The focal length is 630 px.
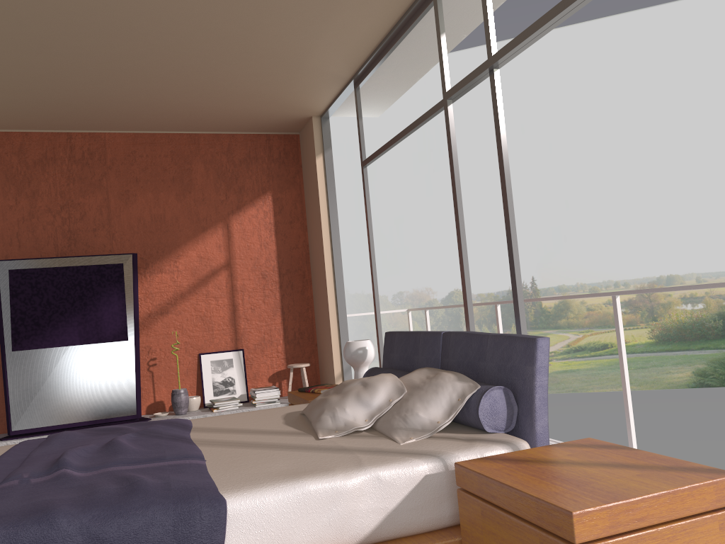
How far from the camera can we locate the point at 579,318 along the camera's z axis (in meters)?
21.5

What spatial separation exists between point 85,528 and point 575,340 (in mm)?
21406

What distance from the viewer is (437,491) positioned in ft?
7.22

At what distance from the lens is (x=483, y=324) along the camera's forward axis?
2266cm

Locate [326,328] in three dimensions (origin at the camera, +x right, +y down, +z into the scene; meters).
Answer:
(-0.37, 0.58, 6.50)

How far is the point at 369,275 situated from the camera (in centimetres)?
2422

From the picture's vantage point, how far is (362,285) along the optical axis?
24307 millimetres

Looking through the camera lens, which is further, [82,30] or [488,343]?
[82,30]

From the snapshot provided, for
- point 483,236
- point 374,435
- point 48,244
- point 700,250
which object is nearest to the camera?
point 374,435

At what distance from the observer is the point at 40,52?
451 cm

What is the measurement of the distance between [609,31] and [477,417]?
880 inches

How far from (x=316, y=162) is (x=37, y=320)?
3.03 meters

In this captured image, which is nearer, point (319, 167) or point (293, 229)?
point (319, 167)

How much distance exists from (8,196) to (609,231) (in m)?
19.3

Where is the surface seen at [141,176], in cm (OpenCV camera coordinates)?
(-227, -98, 645)

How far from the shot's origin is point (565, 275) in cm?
2172

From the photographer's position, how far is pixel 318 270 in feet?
21.8

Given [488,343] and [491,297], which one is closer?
[488,343]

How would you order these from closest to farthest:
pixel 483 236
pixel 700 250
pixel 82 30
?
1. pixel 82 30
2. pixel 700 250
3. pixel 483 236

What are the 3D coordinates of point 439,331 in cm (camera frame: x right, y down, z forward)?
(41, 32, 335)

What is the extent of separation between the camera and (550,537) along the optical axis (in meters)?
1.64

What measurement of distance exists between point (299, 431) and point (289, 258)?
4.06 meters

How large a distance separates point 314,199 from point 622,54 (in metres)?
18.6
